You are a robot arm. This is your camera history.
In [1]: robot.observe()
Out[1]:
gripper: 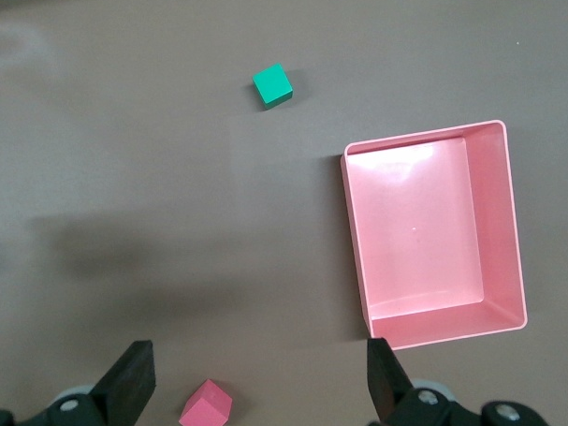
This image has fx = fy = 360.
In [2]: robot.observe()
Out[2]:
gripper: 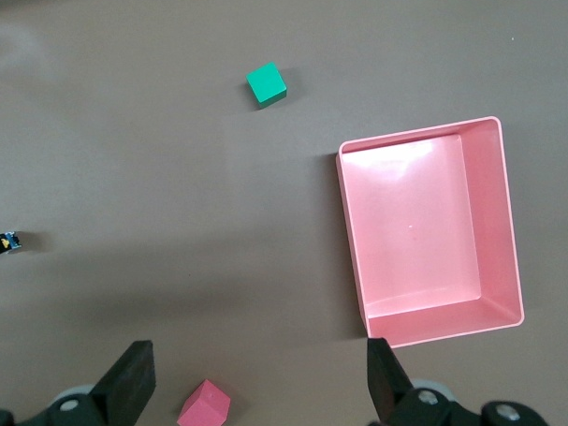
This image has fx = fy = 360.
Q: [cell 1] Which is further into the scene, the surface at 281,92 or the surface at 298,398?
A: surface at 298,398
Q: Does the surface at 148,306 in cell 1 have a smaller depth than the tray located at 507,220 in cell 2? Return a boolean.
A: False
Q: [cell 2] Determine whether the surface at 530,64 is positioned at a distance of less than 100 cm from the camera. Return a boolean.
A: True
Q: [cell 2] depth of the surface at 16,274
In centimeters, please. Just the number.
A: 64.1
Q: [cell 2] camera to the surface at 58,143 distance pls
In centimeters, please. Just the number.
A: 61.9
